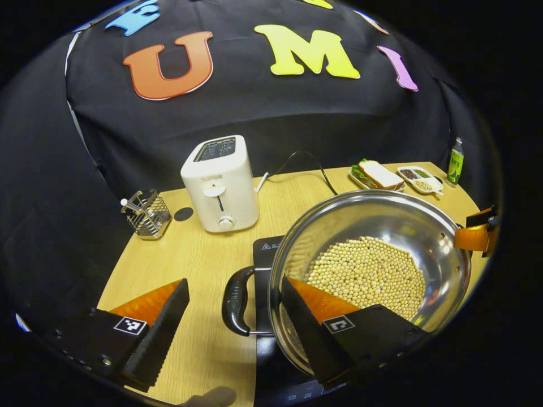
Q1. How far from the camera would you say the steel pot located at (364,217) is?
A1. 24.1 cm

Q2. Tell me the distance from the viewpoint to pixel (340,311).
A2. 8.8 cm

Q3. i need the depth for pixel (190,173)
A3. 26.2 cm

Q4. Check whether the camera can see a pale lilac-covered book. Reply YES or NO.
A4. NO

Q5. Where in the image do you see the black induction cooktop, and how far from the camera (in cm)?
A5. (265,251), 25.2 cm

